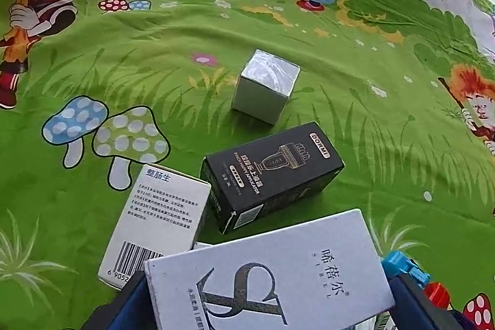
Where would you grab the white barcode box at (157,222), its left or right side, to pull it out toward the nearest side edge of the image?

left

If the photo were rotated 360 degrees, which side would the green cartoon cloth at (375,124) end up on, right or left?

right

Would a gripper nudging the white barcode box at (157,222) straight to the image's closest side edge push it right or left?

left

